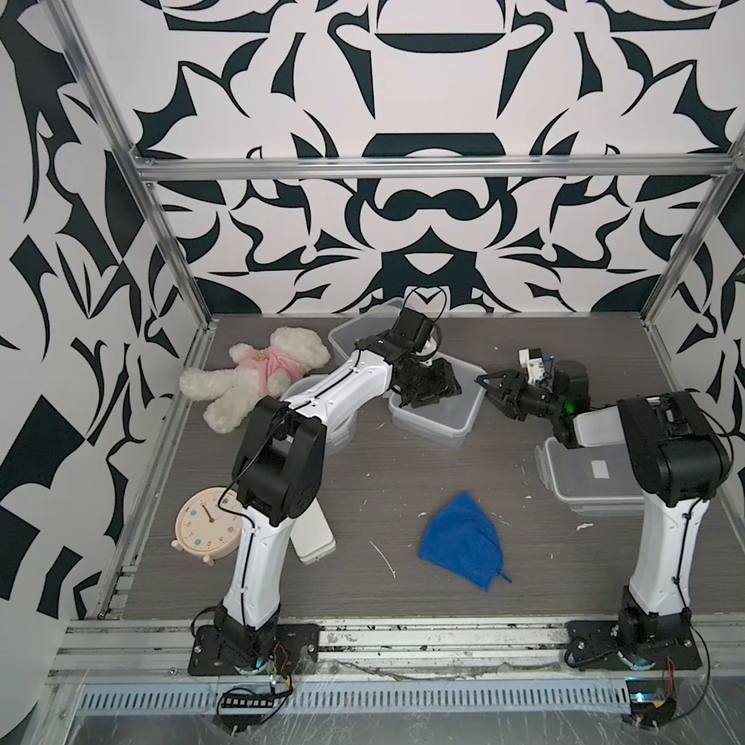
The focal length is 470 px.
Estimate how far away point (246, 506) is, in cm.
57.7
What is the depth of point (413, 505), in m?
0.909
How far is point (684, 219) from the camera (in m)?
1.059
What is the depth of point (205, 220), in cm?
104.8
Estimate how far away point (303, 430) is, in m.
0.538
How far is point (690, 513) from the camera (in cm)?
58.4
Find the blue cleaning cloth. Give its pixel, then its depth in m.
(459, 539), 0.832 m
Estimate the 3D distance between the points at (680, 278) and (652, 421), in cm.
71.4
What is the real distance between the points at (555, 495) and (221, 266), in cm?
92.6
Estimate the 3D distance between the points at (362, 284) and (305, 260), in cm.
15.2
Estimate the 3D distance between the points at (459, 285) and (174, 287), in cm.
70.5
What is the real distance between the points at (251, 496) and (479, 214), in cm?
77.9
